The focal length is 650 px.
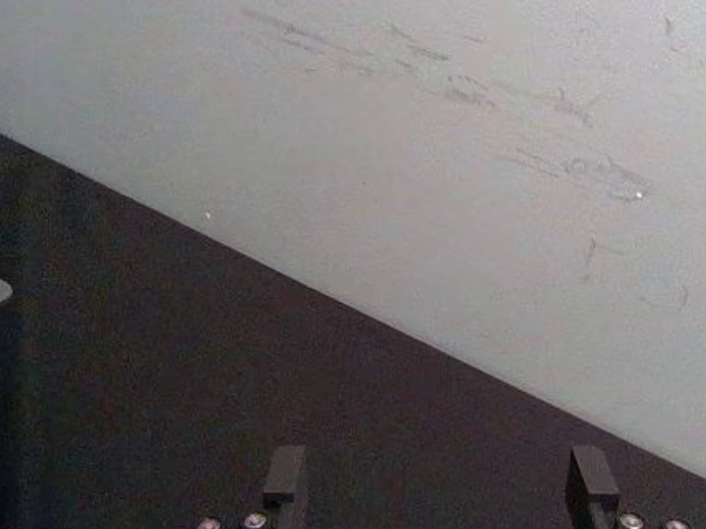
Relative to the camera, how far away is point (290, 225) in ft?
1.511

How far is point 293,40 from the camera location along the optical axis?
414mm

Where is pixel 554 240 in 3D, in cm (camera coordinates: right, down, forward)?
(12.5, -1.5, 39.5)

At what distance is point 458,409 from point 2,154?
367 mm

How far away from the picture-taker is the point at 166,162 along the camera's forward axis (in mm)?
480

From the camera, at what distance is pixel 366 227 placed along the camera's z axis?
0.439 metres

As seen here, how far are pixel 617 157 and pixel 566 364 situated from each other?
0.459 ft

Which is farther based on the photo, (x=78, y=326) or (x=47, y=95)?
(x=47, y=95)

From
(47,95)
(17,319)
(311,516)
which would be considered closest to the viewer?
(311,516)

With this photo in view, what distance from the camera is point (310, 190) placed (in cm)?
44.6

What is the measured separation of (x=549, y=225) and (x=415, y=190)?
8.7 centimetres

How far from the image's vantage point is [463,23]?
1.220 feet

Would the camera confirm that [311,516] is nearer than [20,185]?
Yes

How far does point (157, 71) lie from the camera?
1.498 feet

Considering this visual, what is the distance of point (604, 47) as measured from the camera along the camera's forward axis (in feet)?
1.140

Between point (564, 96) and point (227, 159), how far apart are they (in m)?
0.230

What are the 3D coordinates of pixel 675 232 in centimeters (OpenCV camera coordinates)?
(18.9, -1.9, 36.6)

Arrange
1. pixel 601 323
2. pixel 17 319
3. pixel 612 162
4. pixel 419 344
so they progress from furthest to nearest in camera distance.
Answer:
pixel 419 344 → pixel 601 323 → pixel 612 162 → pixel 17 319

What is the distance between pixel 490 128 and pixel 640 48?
0.094 metres

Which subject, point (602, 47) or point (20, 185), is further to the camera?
point (20, 185)

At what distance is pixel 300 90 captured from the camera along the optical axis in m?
0.423

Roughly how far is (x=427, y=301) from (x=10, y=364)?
9.66 inches

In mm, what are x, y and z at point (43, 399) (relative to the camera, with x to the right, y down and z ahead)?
(-139, 61, 305)
